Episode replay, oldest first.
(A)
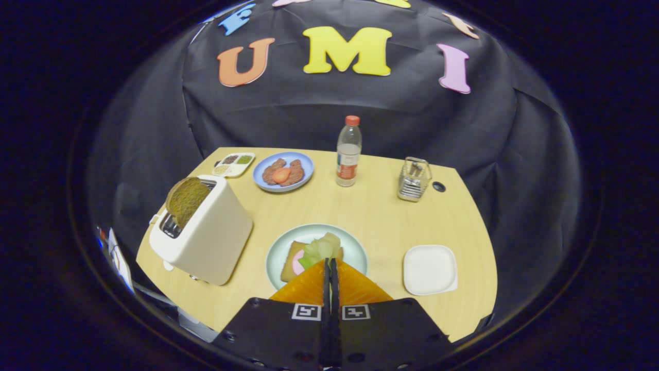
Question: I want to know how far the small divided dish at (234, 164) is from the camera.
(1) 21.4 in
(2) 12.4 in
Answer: (1) 21.4 in

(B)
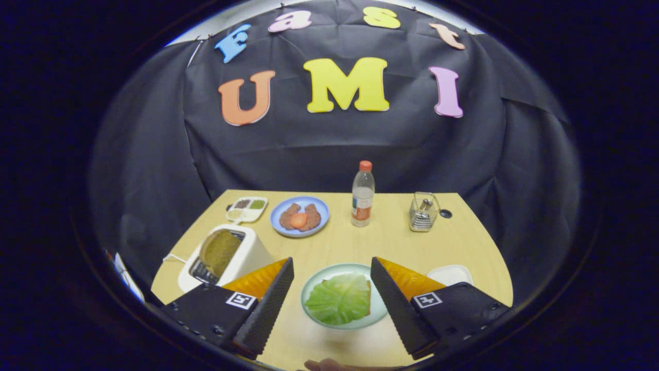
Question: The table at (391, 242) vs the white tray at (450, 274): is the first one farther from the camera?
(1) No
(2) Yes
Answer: (2) Yes

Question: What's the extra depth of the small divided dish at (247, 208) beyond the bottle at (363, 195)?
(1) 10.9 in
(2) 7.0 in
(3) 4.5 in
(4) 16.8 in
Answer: (3) 4.5 in

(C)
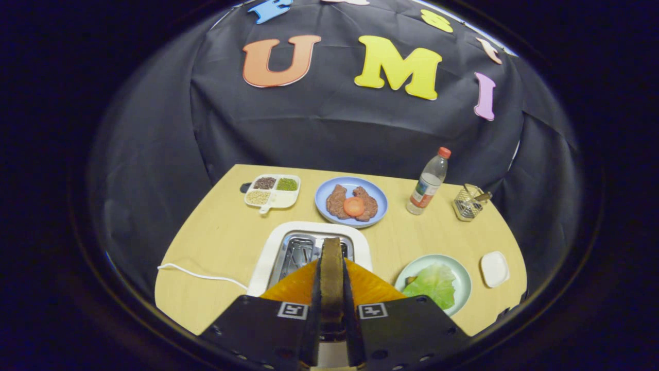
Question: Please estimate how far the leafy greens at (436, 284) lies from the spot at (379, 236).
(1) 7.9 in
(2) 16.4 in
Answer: (1) 7.9 in

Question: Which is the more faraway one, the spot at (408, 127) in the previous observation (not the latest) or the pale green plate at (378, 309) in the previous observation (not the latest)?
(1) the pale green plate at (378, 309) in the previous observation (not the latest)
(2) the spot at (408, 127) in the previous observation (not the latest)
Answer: (2) the spot at (408, 127) in the previous observation (not the latest)

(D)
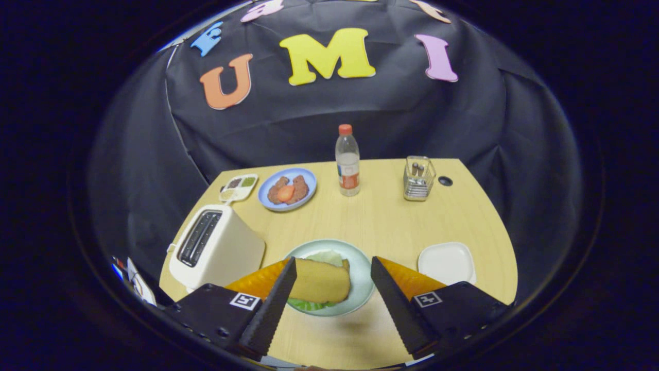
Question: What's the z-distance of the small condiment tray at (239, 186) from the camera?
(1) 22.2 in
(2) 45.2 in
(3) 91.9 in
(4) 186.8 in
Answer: (1) 22.2 in

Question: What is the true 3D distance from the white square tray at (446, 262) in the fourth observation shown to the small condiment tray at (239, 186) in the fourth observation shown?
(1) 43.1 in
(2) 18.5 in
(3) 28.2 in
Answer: (3) 28.2 in

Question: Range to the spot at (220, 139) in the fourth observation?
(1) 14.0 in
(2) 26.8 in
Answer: (2) 26.8 in

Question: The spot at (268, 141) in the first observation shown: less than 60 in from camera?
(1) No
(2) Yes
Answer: (2) Yes

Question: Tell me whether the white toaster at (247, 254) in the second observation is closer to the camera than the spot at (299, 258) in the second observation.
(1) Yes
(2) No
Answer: (1) Yes

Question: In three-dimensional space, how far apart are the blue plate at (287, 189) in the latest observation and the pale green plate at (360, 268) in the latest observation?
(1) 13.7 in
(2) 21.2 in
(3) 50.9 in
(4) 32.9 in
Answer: (1) 13.7 in

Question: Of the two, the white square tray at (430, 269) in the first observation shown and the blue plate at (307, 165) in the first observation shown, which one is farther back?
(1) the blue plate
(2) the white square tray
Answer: (1) the blue plate

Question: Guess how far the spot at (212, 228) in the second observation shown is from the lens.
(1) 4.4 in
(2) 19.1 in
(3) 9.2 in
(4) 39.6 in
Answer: (2) 19.1 in

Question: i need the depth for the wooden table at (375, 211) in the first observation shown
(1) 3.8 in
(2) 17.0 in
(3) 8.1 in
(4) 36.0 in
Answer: (2) 17.0 in

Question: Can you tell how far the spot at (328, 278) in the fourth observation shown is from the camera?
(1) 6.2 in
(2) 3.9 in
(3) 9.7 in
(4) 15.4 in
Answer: (3) 9.7 in

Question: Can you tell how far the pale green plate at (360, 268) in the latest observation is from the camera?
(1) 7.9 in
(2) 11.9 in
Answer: (2) 11.9 in

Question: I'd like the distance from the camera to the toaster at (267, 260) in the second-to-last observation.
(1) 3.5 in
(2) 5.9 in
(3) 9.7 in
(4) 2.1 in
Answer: (2) 5.9 in

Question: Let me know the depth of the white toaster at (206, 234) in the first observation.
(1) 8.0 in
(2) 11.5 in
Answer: (1) 8.0 in

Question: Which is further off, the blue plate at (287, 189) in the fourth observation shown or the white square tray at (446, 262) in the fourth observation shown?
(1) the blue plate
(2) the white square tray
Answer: (1) the blue plate

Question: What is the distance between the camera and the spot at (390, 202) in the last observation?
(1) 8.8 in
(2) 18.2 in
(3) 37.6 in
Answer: (2) 18.2 in

